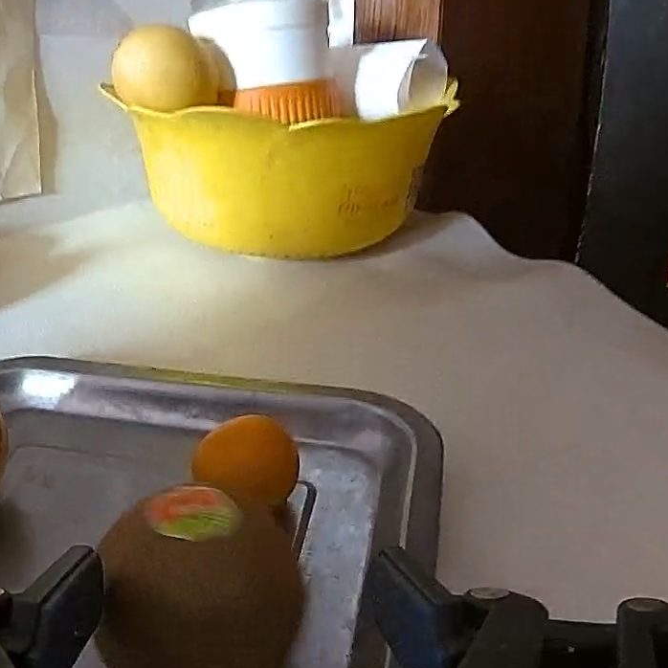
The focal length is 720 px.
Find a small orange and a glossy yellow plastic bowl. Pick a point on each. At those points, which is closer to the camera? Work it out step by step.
Small orange: pixel (247, 457), depth ≈ 22.5 cm
Glossy yellow plastic bowl: pixel (236, 181), depth ≈ 36.8 cm
Comparison: 22.5 < 36.8
Closer: small orange
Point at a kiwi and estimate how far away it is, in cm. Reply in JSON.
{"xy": [205, 588], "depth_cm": 12.9}
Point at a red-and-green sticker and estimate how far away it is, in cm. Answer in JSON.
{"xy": [193, 514], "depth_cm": 14.0}
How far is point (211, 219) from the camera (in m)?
0.399
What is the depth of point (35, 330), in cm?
35.8
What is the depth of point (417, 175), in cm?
39.5
